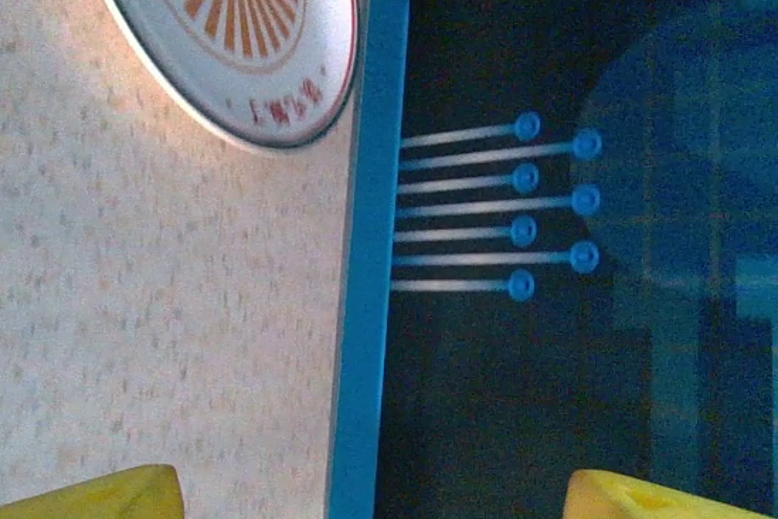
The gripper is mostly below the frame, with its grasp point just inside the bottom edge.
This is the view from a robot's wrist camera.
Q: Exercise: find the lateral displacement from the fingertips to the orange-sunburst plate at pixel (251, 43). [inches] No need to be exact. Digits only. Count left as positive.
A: 2
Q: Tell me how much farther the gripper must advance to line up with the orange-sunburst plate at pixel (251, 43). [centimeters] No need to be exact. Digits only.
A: 22
